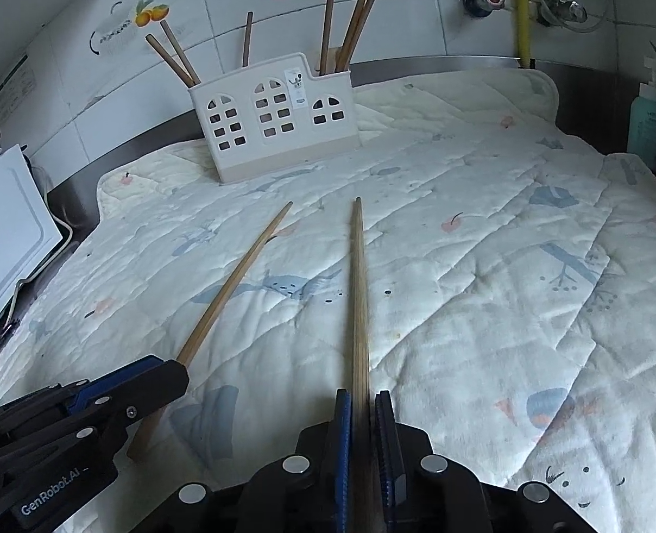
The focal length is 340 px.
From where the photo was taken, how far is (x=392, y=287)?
175mm

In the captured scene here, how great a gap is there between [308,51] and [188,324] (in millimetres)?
427

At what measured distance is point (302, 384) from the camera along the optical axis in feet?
0.451

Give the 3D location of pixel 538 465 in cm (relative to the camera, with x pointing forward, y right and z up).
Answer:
(8.1, 7.1, -6.5)

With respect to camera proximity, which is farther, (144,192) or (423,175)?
(144,192)

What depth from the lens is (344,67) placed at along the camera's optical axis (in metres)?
0.347

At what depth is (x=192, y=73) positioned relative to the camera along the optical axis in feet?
1.107

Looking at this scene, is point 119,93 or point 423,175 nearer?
point 423,175

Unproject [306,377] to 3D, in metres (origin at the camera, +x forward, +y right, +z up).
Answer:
(0.141, -0.010, -0.048)

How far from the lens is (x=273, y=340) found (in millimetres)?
165

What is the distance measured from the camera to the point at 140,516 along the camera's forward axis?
0.310 ft

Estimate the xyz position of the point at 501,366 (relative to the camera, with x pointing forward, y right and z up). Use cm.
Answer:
(11.9, 7.1, -3.9)

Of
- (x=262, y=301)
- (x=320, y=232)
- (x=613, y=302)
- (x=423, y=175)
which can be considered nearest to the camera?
(x=613, y=302)

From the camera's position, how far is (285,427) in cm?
12.1

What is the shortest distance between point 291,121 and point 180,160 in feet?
0.733

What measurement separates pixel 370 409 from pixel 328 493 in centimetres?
5.8

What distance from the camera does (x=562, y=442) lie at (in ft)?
0.276

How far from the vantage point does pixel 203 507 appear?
0.056 metres

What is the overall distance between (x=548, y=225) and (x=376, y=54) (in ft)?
1.229

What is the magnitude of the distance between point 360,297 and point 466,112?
0.393m

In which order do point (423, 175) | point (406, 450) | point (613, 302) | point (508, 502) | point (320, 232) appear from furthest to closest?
point (423, 175)
point (320, 232)
point (613, 302)
point (406, 450)
point (508, 502)

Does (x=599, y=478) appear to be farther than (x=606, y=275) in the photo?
No

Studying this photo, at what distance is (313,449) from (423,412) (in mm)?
51
